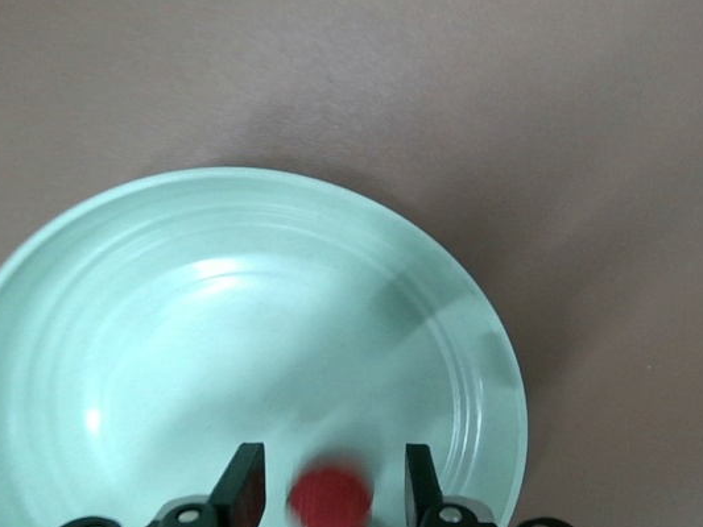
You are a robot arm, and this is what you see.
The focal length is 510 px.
Looking at this photo, what's the depth of the spot at x=251, y=62, in mm?
=> 178 millimeters.
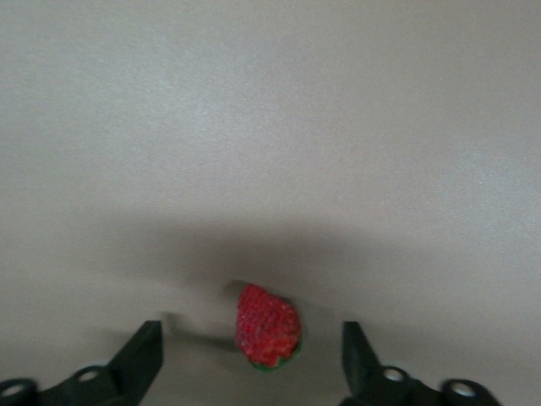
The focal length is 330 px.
Looking at this photo, what's the depth of the spot at x=502, y=199, in mm?
=> 170 millimeters.
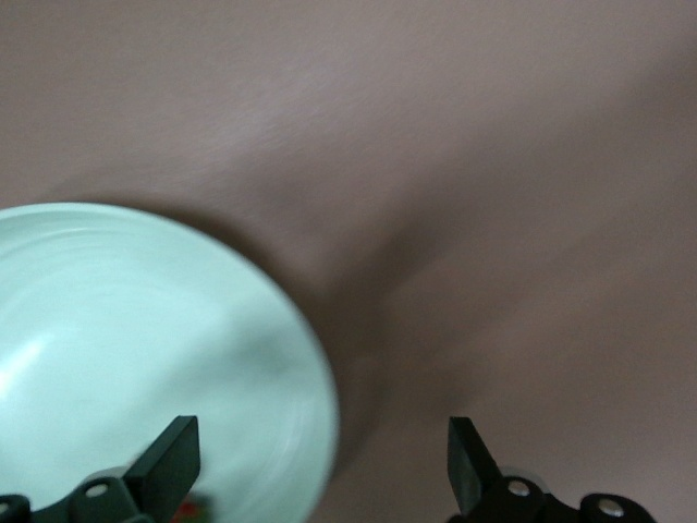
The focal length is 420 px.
Looking at this photo, what's the depth of the spot at x=313, y=284, in mm?
=> 199 millimeters.
